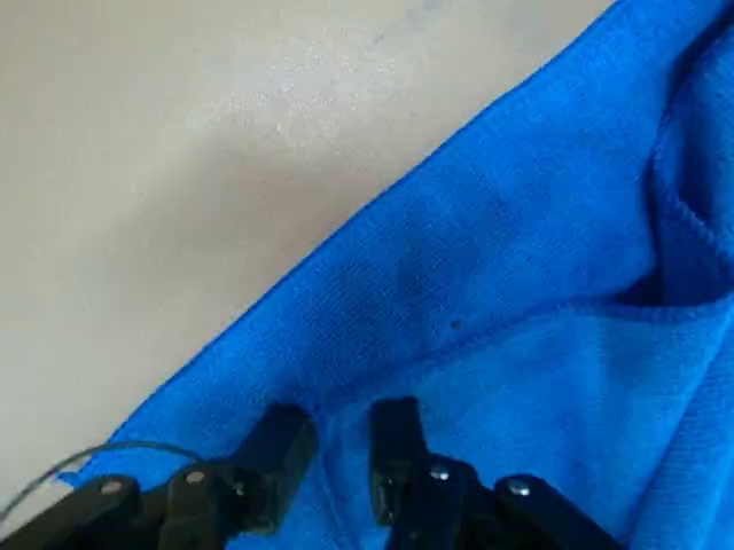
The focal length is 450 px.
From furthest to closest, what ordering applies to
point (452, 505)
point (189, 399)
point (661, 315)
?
point (189, 399)
point (661, 315)
point (452, 505)

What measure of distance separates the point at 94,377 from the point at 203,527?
0.099m

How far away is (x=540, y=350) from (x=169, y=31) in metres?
0.165

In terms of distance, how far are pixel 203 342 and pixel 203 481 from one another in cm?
6.7

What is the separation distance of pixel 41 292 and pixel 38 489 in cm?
7.7

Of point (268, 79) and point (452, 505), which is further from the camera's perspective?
point (268, 79)

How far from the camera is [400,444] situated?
0.396 ft

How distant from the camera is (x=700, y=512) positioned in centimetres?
15.9

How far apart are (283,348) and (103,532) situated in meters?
0.079

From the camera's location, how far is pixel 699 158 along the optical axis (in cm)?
14.4

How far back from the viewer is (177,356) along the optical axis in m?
0.158

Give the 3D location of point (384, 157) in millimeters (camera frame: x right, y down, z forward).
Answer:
(5, -41, 149)

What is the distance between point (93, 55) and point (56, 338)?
0.309ft

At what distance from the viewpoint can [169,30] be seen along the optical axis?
0.442 ft

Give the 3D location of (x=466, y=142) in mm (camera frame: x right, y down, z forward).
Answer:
(32, -46, 149)

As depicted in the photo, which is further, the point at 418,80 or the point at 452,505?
the point at 418,80

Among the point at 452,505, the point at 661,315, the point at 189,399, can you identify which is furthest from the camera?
the point at 189,399

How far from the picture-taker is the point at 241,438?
0.162 metres

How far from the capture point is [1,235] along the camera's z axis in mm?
143

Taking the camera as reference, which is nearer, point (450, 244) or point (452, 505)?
point (452, 505)

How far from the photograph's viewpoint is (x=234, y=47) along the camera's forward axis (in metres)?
0.138

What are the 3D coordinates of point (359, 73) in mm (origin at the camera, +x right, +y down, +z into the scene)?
(-4, -67, 143)

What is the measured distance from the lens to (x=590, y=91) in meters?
0.148
